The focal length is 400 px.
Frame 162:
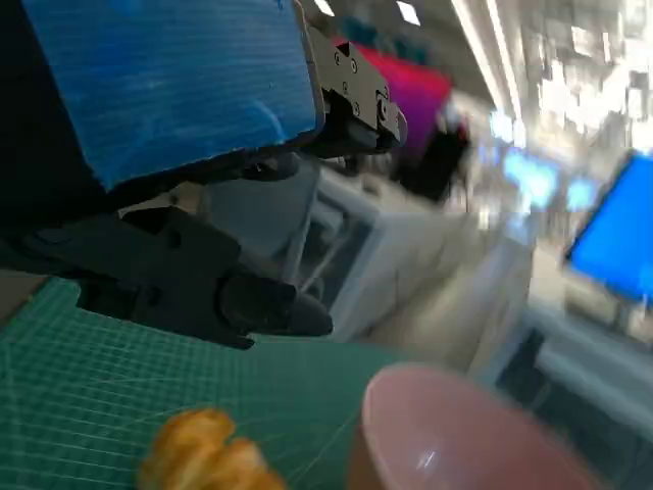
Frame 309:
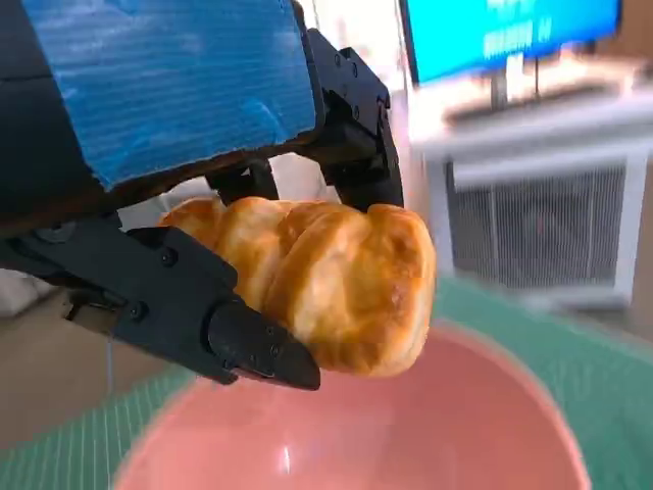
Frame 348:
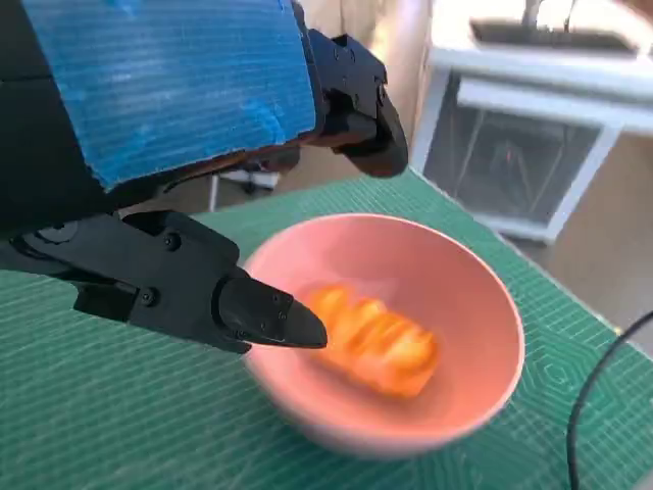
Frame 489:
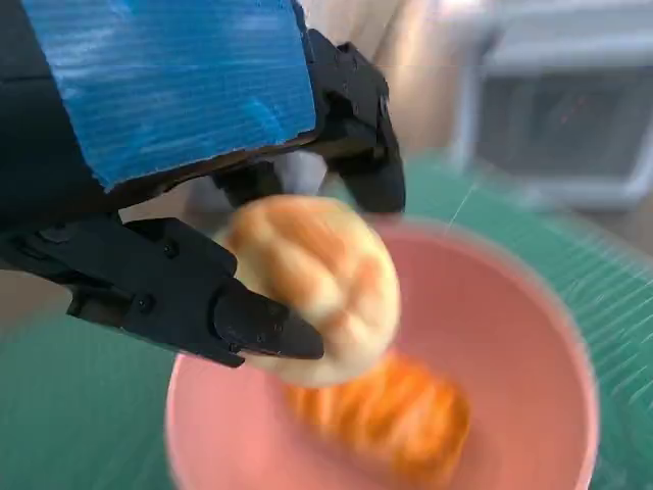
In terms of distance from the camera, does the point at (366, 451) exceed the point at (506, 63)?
no

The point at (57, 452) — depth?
28.2 cm

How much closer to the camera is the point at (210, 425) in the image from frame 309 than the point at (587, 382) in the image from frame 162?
71.1 cm

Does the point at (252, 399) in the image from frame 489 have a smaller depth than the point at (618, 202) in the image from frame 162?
yes

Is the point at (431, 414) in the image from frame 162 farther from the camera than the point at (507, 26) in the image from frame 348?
no

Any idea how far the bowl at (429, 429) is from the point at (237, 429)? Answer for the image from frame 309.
11.4 cm

